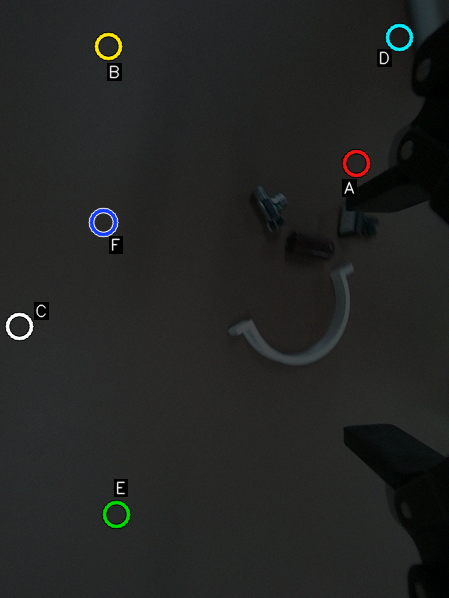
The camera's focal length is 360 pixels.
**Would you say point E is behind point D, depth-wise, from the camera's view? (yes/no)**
No

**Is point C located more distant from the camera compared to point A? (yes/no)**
No

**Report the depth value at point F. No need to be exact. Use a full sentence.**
Seen from the camera, point F lies at a depth of 41 centimeters.

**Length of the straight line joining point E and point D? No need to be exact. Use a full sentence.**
As the crow flies, point E to point D is 80 centimeters.

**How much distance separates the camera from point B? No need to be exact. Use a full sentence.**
Measured from the camera, point B is 42 centimeters away.

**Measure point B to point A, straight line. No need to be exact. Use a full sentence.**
A straight line from point B to point A would be 37 centimeters long.

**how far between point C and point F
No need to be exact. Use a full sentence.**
Taking depth into account, point C and point F are 14 centimeters apart.

